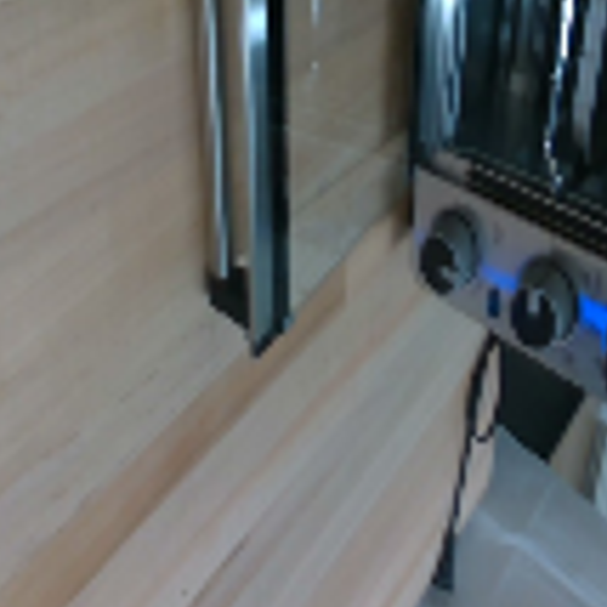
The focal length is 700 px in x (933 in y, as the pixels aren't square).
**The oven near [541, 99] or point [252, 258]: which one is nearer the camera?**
Point [252, 258]

